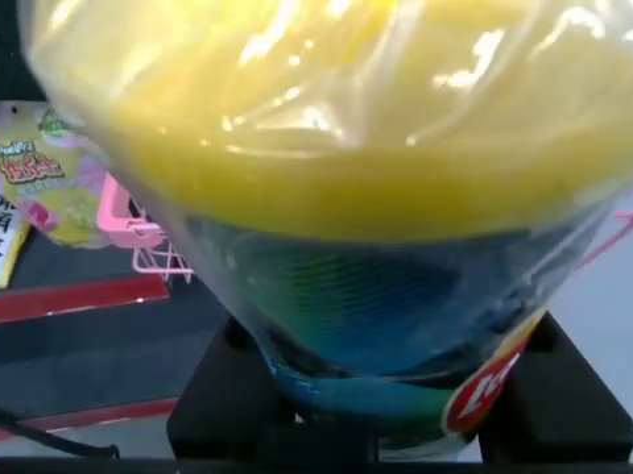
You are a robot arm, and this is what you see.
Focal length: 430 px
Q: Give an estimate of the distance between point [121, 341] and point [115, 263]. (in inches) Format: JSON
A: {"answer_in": 16.4}
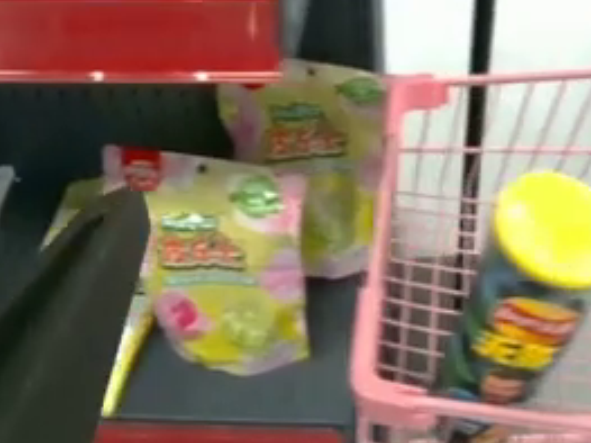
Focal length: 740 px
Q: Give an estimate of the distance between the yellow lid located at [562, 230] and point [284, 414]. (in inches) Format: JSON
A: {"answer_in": 13.9}
